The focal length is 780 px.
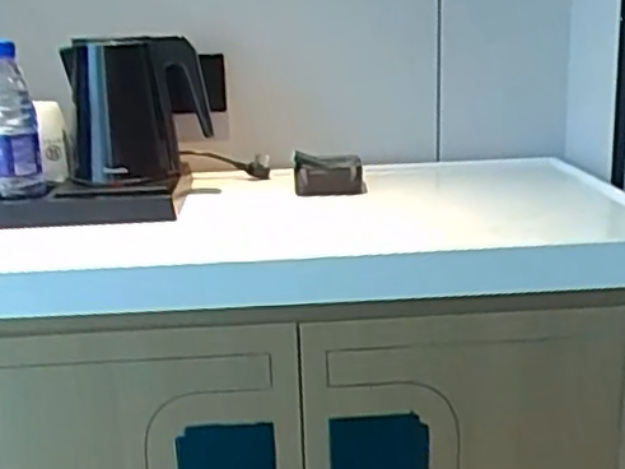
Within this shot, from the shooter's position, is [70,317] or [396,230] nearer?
[70,317]

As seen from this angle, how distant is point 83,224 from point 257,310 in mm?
269

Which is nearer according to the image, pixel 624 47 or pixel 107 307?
pixel 107 307

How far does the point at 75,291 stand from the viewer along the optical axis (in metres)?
0.76

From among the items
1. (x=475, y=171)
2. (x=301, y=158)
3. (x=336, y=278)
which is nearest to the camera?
(x=336, y=278)

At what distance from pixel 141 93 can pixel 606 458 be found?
70.1 centimetres

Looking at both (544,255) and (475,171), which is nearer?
(544,255)

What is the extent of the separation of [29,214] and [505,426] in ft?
1.96

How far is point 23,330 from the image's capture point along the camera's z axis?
76.7cm

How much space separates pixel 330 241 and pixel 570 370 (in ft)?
1.23

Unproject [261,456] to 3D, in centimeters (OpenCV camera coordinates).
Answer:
(-5.4, 23.6, 82.7)

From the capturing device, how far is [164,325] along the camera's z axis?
2.550 feet

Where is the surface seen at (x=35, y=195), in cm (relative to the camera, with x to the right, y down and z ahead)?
(-34.4, -4.8, 95.9)

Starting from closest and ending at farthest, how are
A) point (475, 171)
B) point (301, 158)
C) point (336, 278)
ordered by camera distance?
point (336, 278) → point (301, 158) → point (475, 171)

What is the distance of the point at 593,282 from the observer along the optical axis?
0.79 meters

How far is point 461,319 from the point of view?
79.0 centimetres

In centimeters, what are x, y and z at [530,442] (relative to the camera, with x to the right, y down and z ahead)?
(23.2, 22.2, 83.7)

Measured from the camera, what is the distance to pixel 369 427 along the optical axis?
822mm

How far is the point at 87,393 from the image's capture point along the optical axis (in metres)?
0.79

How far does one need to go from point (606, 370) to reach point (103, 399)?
52.2cm

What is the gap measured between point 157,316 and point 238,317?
81 millimetres

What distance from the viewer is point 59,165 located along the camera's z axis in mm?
1031

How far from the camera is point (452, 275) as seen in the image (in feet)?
2.54
